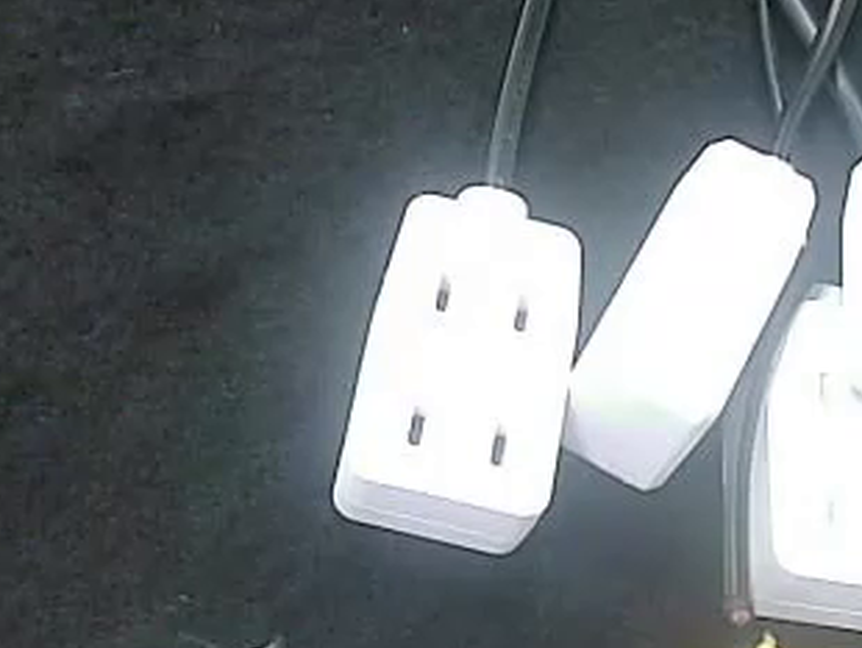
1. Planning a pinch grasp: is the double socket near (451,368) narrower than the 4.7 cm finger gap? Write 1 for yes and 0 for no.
1
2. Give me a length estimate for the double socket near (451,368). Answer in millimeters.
56 mm
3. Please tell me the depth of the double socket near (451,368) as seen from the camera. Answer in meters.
0.178 m
